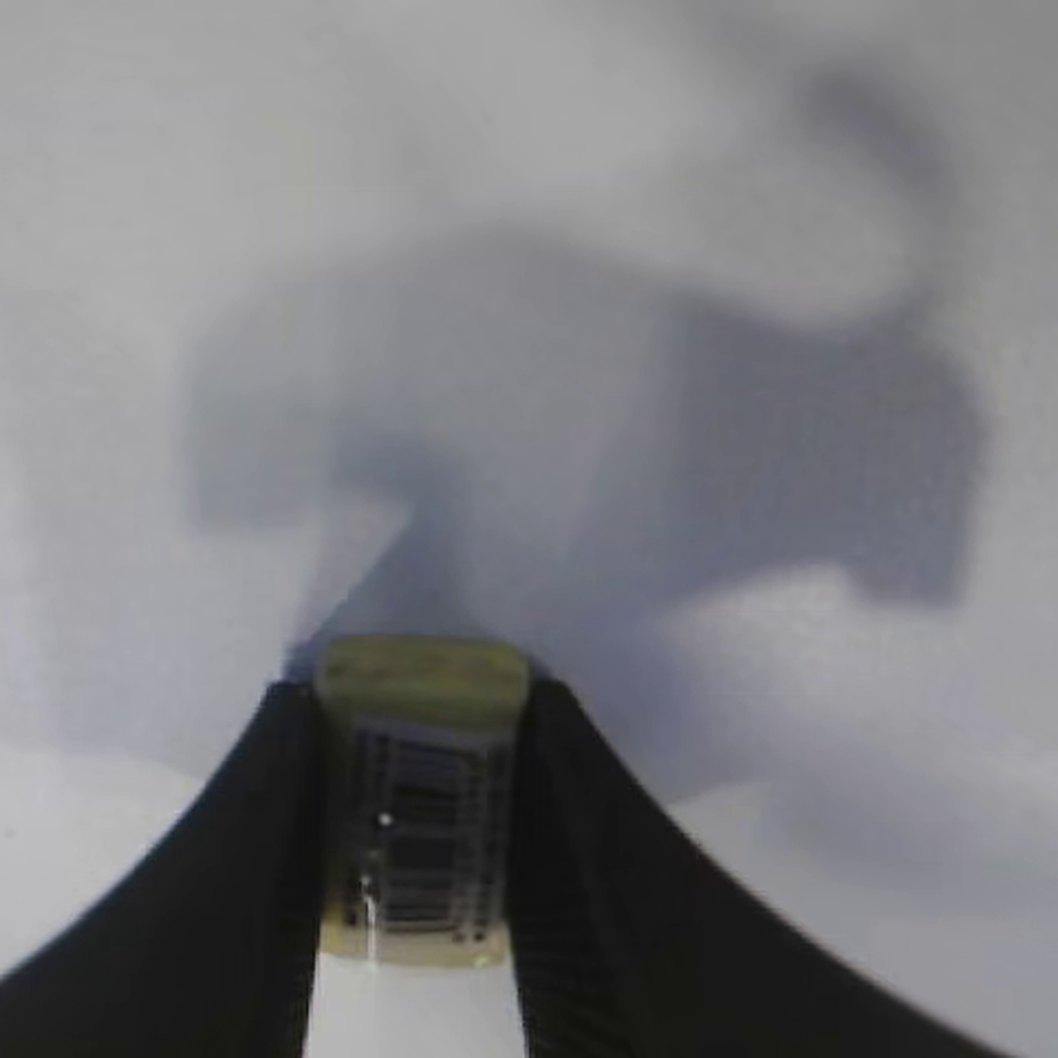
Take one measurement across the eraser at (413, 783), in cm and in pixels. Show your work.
Actual size ≈ 3.4 cm
Endpoints: (399, 963), (425, 636)
Size in pixels = √((425 - 399)² + (963 - 636)²) = 328 px
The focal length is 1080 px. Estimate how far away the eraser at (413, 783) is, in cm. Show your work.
Distance = focal length × actual size / size in pixels = 1080 × 3.4 / 328 = 11.2 cm
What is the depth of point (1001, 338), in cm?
9.8
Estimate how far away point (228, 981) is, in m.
0.07
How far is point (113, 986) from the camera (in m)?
0.07
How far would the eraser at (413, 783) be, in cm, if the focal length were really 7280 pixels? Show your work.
Distance = focal length × actual size / size in pixels = 7280 × 3.4 / 328 = 75.5 cm
